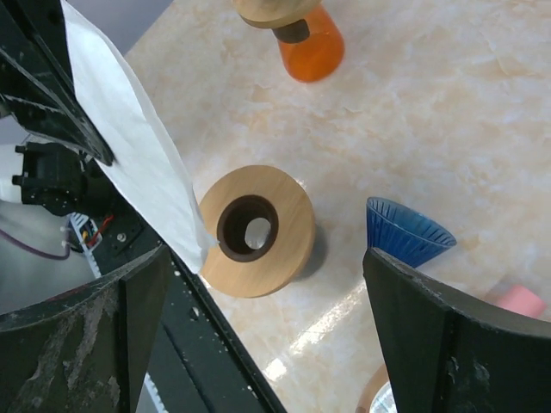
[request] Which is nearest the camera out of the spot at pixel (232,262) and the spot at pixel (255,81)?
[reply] the spot at pixel (232,262)
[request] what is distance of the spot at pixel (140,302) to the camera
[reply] around 11.4cm
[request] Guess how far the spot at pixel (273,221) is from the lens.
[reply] around 29.1cm
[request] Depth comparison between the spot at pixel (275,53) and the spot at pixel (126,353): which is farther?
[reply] the spot at pixel (275,53)
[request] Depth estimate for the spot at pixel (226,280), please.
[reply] around 29.3cm
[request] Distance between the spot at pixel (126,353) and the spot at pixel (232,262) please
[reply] around 19.2cm
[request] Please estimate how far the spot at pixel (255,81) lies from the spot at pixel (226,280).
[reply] around 34.9cm
